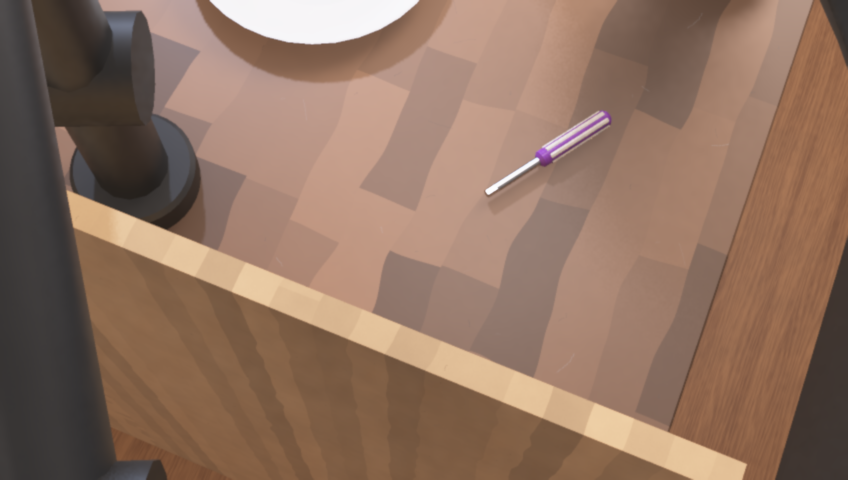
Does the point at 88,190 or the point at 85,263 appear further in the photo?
the point at 88,190

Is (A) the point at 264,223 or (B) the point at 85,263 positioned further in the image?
(A) the point at 264,223

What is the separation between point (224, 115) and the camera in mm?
1007

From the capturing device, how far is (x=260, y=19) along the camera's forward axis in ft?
3.35

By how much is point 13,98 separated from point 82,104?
0.26 meters

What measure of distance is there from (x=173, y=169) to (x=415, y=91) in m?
0.22

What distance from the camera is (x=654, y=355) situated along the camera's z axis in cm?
93.8

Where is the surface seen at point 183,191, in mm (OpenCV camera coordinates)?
(-198, -40, 944)

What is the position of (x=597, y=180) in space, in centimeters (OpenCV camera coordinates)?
(15.0, -5.1, 99.2)

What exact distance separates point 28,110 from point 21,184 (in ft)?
0.11

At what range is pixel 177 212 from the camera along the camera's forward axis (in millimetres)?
952

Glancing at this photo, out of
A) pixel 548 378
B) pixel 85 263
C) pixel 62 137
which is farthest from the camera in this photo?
pixel 62 137

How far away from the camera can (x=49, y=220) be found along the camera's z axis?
52.5 centimetres

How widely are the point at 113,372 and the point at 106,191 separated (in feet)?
1.02

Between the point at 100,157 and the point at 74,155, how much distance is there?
0.10 metres

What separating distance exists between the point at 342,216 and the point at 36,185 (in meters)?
0.47

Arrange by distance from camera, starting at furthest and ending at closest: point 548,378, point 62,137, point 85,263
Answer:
point 62,137 → point 548,378 → point 85,263

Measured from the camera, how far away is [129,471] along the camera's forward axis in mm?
541

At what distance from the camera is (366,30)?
1.01 meters

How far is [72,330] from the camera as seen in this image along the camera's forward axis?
0.53 m

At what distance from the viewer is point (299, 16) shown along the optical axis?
40.68 inches

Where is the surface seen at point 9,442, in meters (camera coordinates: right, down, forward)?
(-0.187, 0.091, 0.518)
